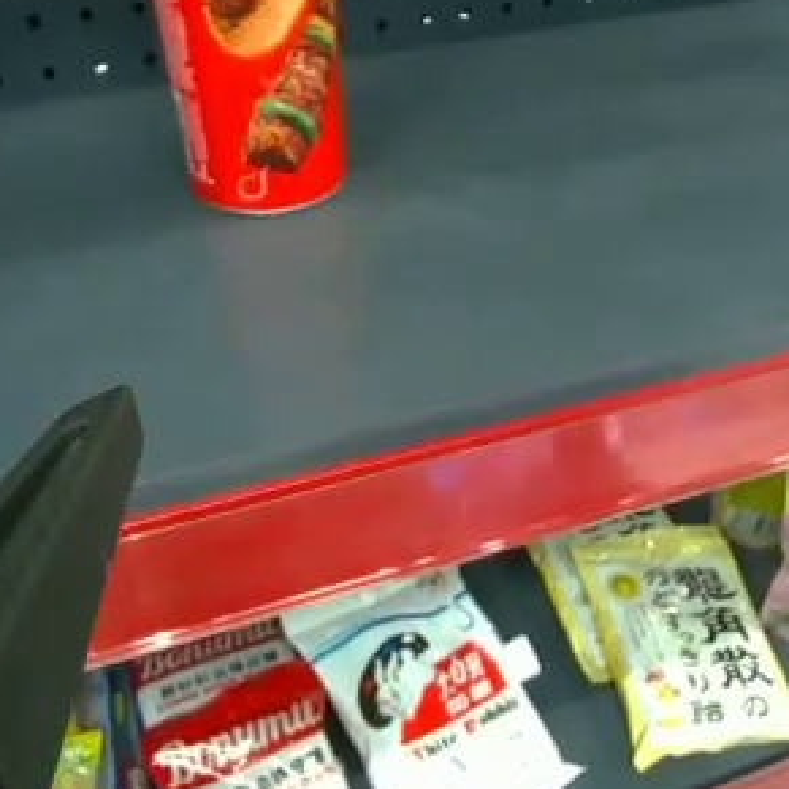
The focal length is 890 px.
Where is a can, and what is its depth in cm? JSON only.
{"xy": [245, 12], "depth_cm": 30.6}
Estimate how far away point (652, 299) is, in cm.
31.1
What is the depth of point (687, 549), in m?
0.734
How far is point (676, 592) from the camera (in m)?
0.702
